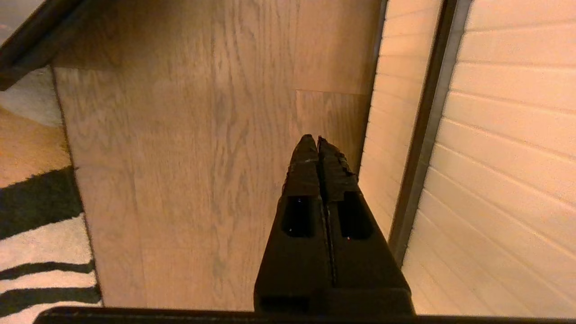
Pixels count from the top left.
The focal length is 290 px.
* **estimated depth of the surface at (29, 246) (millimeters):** 491
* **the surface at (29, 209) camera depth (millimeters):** 470
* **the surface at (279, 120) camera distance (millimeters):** 496
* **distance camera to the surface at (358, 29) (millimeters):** 463
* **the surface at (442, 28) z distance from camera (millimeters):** 219
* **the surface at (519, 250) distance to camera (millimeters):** 166
